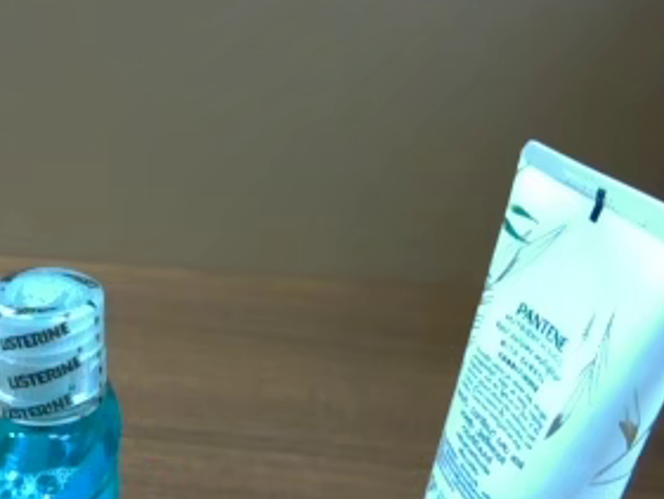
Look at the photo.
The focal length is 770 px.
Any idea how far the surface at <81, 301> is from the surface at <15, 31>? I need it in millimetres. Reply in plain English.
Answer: The vector from the surface at <81, 301> to the surface at <15, 31> has a length of 417 mm.
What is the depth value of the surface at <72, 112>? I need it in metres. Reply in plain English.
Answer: The camera is separated from the surface at <72, 112> by 0.556 m.
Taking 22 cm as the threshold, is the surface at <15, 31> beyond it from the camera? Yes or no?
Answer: yes
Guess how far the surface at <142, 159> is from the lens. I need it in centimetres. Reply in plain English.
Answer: The z-distance from the camera to the surface at <142, 159> is 58.0 cm.
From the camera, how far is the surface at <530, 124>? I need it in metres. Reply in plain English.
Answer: The z-distance from the camera to the surface at <530, 124> is 0.619 m.
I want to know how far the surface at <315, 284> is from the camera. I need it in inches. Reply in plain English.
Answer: The estimated depth of the surface at <315, 284> from the camera is 24.6 in.
